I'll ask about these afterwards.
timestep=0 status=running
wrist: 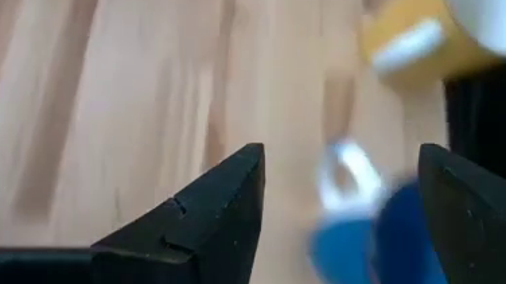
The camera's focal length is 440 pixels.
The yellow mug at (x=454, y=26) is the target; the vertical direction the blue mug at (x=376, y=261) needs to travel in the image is up.
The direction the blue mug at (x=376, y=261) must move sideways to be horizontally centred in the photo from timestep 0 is left.
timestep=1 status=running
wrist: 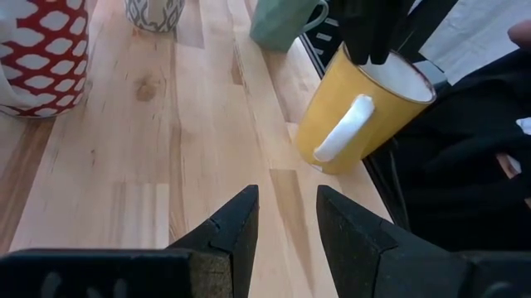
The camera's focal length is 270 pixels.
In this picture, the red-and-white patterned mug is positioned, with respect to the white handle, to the left.
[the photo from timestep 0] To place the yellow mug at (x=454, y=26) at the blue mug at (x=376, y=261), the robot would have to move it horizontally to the left in the image.
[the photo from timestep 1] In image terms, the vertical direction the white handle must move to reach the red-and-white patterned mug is up.
